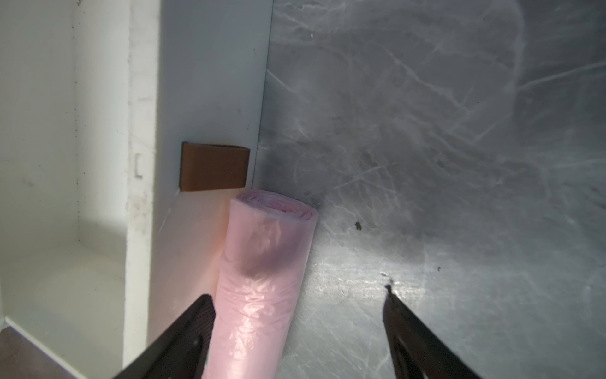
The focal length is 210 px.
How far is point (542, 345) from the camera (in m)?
0.11
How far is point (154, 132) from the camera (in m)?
0.08
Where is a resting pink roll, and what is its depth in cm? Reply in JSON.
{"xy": [272, 221], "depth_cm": 10.6}
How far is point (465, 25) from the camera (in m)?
0.10
